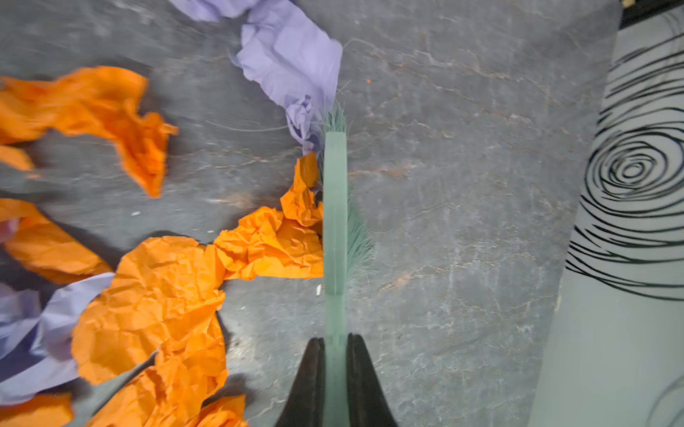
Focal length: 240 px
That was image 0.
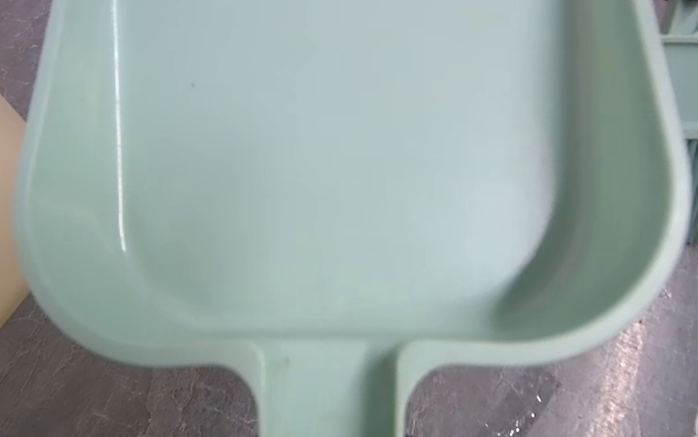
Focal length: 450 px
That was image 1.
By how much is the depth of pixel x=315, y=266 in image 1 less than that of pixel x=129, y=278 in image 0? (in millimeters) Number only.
39
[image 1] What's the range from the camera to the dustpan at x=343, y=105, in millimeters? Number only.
120
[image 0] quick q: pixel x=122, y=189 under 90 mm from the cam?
No.
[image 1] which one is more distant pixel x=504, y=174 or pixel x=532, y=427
pixel x=532, y=427
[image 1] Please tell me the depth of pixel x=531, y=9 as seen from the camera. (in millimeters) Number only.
121
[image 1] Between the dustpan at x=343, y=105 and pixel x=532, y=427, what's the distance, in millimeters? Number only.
212
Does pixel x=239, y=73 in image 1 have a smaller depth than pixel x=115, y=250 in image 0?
Yes.
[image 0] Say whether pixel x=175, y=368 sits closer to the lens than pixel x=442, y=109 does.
Yes.
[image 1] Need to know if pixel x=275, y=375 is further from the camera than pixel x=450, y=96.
No.
